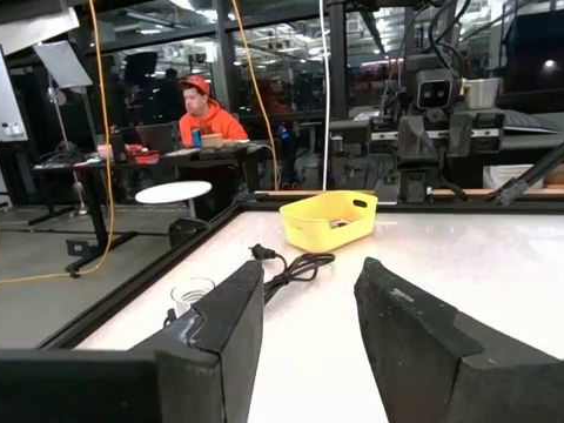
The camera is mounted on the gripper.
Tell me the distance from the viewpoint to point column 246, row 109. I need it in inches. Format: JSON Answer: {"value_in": 142.5}
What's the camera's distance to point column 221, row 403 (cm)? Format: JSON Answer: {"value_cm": 6.1}
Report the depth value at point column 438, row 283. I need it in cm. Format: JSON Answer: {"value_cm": 47.0}
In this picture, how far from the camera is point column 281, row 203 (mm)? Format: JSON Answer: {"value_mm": 839}
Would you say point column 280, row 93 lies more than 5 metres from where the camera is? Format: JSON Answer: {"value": false}
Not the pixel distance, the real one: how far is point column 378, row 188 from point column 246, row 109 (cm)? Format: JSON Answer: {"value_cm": 297.9}
